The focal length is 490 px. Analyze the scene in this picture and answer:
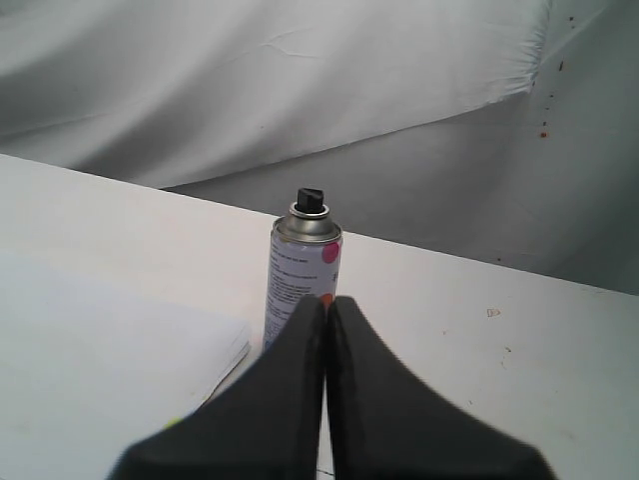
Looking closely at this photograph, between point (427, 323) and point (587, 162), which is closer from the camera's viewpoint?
point (427, 323)

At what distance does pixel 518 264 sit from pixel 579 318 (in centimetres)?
40.7

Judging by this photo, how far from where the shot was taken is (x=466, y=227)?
98.2 cm

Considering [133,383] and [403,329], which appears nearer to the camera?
[133,383]

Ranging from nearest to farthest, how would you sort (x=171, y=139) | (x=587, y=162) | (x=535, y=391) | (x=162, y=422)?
(x=162, y=422), (x=535, y=391), (x=587, y=162), (x=171, y=139)

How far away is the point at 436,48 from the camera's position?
86.1cm

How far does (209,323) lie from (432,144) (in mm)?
608

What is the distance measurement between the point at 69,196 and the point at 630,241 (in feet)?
3.123

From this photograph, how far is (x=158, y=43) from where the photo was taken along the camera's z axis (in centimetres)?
100.1

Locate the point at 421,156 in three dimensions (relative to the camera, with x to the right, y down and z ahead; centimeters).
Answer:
(19.9, -12.3, 95.0)

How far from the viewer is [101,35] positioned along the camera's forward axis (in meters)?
1.026

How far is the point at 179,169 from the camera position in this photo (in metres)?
1.091

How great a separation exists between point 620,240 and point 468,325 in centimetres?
53.2

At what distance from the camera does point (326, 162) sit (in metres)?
1.009

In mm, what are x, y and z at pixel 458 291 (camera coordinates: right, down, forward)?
(172, 87, 605)

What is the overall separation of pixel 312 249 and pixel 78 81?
92.6 centimetres

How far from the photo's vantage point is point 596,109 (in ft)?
2.765

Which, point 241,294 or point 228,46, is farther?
point 228,46

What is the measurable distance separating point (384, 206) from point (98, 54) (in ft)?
2.232

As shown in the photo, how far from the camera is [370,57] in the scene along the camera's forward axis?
2.959 feet

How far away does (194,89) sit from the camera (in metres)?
1.012

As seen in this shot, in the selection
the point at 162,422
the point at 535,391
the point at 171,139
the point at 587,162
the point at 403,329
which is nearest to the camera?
the point at 162,422

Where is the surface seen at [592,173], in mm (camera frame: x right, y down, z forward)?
(485, -82, 878)
